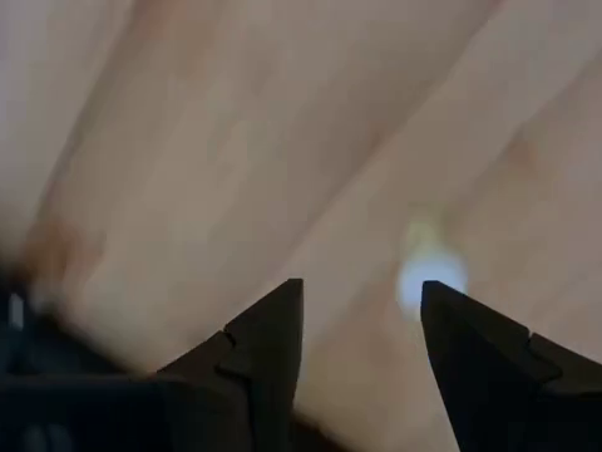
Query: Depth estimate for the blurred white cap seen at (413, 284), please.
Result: 24.4cm
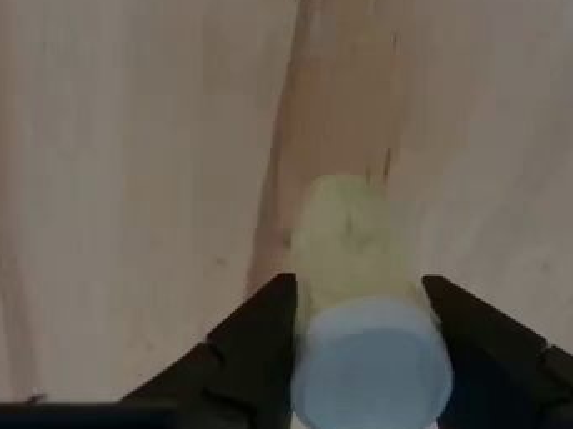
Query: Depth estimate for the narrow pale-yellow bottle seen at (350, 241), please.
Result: 10.6cm
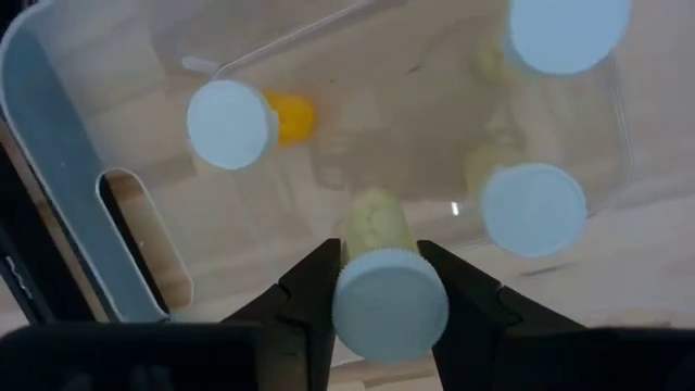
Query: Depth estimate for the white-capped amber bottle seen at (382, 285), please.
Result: 7.6cm
